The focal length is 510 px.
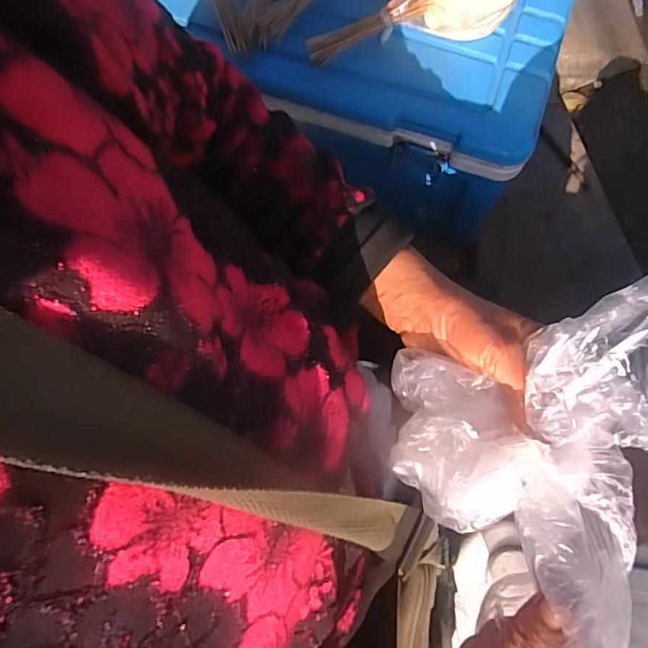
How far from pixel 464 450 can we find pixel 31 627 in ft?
0.624

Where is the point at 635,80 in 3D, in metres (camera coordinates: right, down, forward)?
(0.762, -0.593, 1.118)

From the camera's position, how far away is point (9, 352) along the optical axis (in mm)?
147

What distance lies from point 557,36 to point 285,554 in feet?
2.109

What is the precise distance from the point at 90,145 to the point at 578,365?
0.795 feet

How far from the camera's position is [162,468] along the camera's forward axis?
0.557 ft

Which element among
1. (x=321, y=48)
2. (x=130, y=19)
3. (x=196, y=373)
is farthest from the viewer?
(x=321, y=48)

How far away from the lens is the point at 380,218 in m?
0.329

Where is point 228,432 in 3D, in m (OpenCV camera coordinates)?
(-0.034, 0.039, 0.203)

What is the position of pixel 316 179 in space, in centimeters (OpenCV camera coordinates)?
(-0.3, -9.6, 33.2)

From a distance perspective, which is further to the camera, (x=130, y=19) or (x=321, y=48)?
(x=321, y=48)

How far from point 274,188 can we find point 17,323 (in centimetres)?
21.0

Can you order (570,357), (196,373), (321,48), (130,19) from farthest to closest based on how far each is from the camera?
(321,48) > (570,357) > (130,19) > (196,373)

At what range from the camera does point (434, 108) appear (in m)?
0.578

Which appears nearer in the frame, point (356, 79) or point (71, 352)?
point (71, 352)

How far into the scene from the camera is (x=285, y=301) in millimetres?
245

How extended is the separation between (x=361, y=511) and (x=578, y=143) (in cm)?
101.2

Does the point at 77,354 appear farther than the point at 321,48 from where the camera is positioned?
No

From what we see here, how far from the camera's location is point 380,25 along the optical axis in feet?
1.863

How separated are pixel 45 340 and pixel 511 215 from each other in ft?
3.174

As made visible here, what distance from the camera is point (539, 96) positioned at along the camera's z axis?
1.854 ft

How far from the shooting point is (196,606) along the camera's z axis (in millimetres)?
202

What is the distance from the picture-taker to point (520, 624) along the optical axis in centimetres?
23.7
